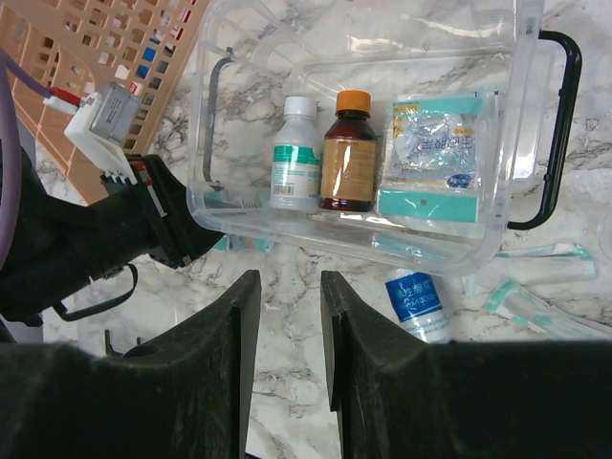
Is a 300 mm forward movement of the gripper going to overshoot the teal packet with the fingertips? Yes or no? Yes
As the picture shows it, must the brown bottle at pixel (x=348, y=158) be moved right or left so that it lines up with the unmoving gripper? Left
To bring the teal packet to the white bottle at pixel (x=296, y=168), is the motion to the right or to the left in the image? Left
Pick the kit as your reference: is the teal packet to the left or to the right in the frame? Right
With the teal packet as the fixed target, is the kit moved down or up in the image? Up
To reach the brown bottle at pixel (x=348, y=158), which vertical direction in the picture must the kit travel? Up
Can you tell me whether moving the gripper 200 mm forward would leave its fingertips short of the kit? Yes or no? No
